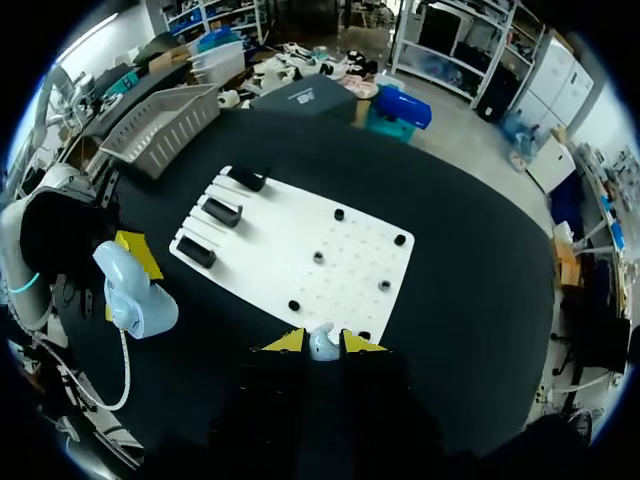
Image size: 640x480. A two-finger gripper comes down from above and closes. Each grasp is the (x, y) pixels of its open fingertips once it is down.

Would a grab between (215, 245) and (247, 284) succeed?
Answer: No

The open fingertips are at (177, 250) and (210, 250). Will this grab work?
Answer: No

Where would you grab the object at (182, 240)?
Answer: [[191, 269], [207, 240]]

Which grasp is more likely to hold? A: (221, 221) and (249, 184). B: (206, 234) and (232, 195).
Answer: B

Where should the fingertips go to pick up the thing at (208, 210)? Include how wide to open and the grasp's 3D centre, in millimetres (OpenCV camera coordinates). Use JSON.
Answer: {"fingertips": [[218, 232], [235, 205]], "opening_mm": 42, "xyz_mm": [-126, -42, 248]}

